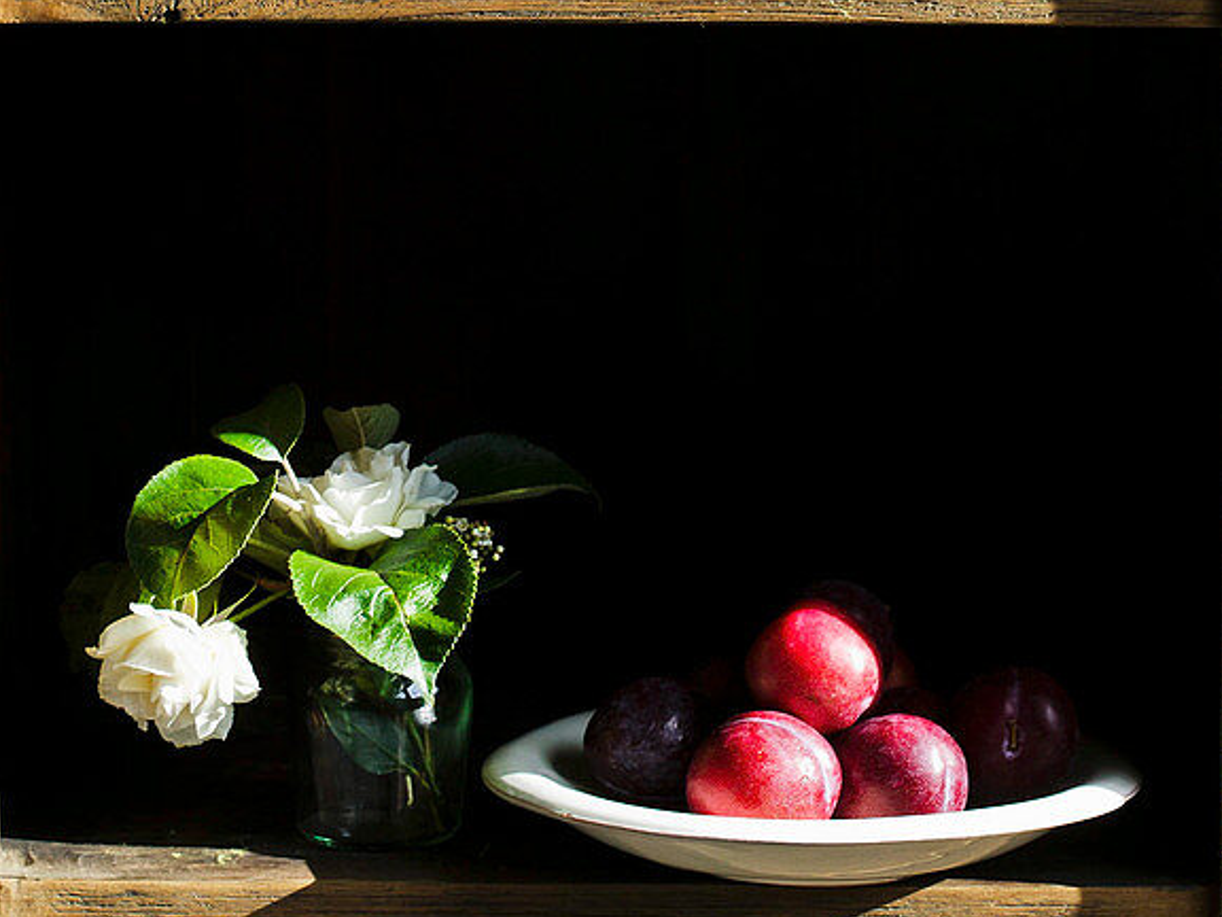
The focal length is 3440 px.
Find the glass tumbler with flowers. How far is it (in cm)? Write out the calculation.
Location: (342, 593)
Endpoints: (90, 569), (459, 639)
Apparent size = √((459 − 90)² + (639 − 569)²) = 376 px
Physical size ≈ 14.9 cm
Depth = focal length × physical size ÷ apparent size = 3440 × 14.9 ÷ 376 = 136.3 cm
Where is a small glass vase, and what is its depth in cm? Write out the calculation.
Location: (380, 754)
Endpoints: (334, 642), (404, 848)
Apparent size = √((404 − 334)² + (848 − 642)²) = 218 px
Physical size ≈ 8.7 cm
Depth = focal length × physical size ÷ apparent size = 3440 × 8.7 ÷ 218 = 137.3 cm
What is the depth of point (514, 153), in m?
1.612
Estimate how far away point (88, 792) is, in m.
1.415
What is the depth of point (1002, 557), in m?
1.606
